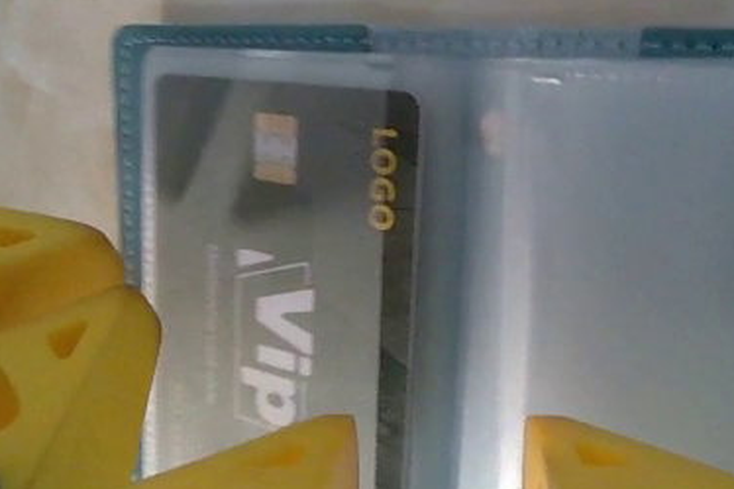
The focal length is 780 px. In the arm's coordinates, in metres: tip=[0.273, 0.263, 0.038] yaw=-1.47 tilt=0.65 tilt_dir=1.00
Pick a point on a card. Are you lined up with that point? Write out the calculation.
Card: at (283, 179)
Going straight down, the gripper lands at: (510, 404)
Gap right in the picture ≈ -0.039 m
Gap up in the picture ≈ 0.031 m
Picture right, in the arm's axes = (cos(yaw), sin(yaw)) = (cos(-1.47), sin(-1.47)) = (0.101, -0.995)
Picture up, in the arm's axes = (-sin(yaw), cos(yaw)) = (0.995, 0.101)
Move = gap right * picture right + gap up * picture up = -0.039 * (0.101, -0.995) + 0.031 * (0.995, 0.101) = (0.027, 0.042) m
New position = tip + move = (0.273, 0.263) + (0.027, 0.042) = (0.300, 0.305) m
Distance to move = sqrt(0.027^2 + 0.042^2) = 0.050 m
Lined up (within 0.02 m)? 0.050 >= 0.02, so no
